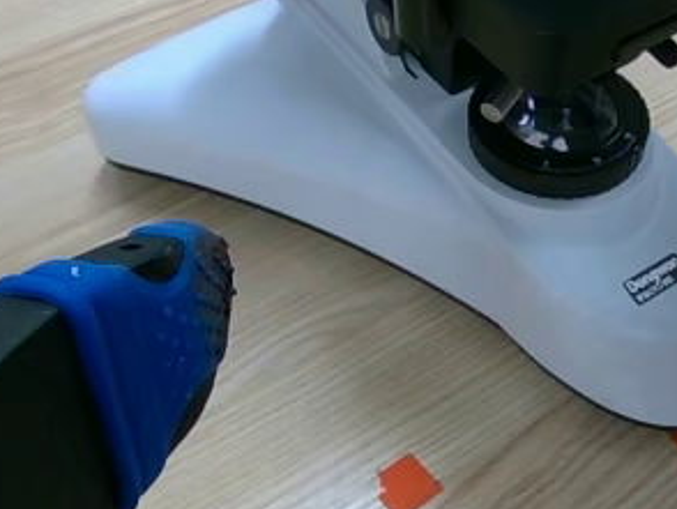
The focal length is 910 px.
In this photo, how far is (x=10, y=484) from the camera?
0.087 metres

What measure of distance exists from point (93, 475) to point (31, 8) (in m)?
0.477

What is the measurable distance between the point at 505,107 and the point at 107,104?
0.189m

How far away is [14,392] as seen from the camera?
8.7 centimetres

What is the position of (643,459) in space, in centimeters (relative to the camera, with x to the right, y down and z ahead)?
(11.1, 7.5, 31.8)

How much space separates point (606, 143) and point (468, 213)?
55 millimetres

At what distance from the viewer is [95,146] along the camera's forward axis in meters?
0.453

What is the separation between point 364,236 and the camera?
36.6 cm

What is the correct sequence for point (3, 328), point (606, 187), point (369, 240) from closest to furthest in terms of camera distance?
point (3, 328)
point (606, 187)
point (369, 240)

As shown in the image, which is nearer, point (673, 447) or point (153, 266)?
point (153, 266)

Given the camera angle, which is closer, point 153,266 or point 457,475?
point 153,266

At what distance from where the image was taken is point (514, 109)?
1.017 ft

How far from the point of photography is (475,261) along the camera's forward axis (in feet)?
1.079

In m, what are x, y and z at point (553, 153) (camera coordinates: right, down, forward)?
(0.073, -0.034, 0.300)

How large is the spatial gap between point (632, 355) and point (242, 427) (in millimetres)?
146

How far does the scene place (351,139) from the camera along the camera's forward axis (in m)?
0.359

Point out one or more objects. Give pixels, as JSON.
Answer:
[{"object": "microscope", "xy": [505, 95]}]

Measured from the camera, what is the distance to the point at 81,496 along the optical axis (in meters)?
0.099
